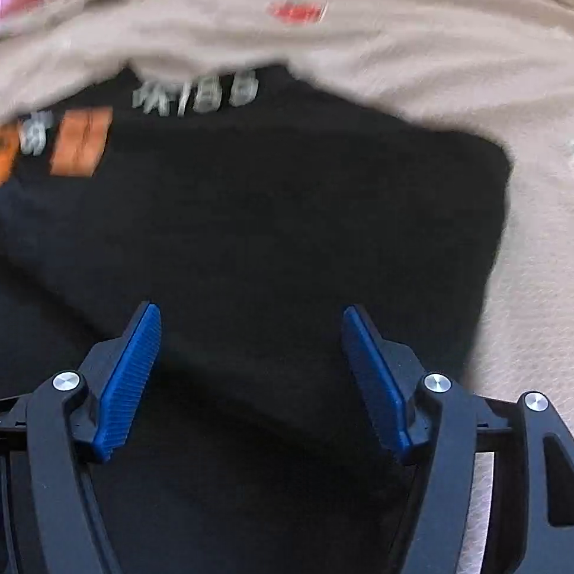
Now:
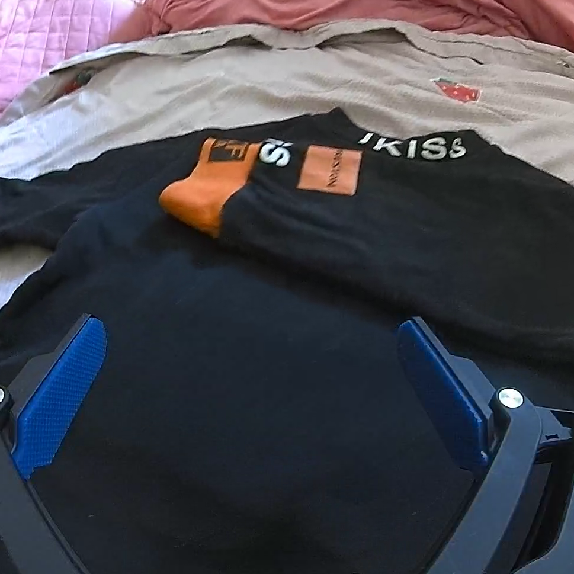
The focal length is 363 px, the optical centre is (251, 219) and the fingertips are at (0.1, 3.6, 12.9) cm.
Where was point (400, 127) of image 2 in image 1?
[196, 72]
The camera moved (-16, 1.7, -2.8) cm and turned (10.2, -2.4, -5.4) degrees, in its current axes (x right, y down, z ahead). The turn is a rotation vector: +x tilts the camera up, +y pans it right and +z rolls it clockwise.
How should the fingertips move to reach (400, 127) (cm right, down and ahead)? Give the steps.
Match in image 1: (196, 72)
Lens distortion: too large to triangulate
Depth ≈ 30.5 cm
Right of the camera ≈ 13.6 cm
Down from the camera ≈ -8.4 cm
Offset = (right, down, depth) - fingertips = (13.6, -8.4, 30.5) - (0.1, 3.6, 12.9) = (13.5, -12.0, 17.6) cm
Would closing now pinch that exact spot? no
